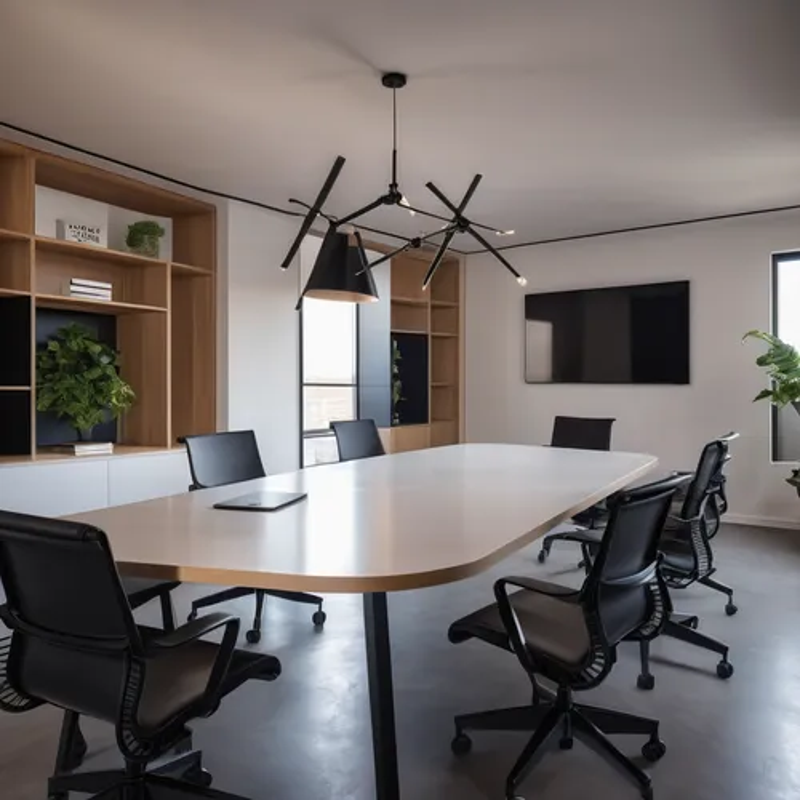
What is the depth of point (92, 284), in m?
4.21
